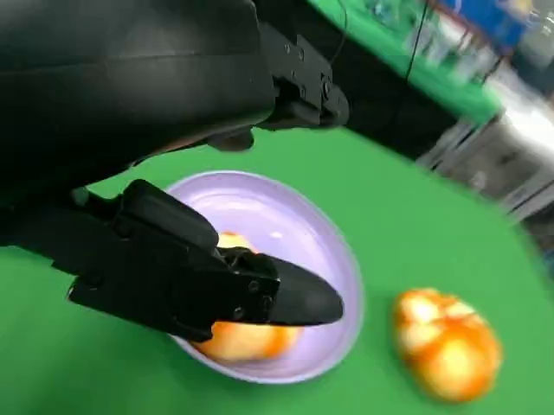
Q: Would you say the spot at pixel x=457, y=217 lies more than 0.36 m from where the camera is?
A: Yep.
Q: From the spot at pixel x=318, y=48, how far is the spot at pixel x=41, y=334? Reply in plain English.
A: Around 0.775 m, point to point.
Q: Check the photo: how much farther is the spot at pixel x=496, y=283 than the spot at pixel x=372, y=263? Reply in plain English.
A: The gap is 0.082 m.
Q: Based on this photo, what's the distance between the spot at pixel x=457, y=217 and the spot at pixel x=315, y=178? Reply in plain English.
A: ~0.263 m
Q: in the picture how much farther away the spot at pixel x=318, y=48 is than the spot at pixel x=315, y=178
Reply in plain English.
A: Close to 0.350 m.
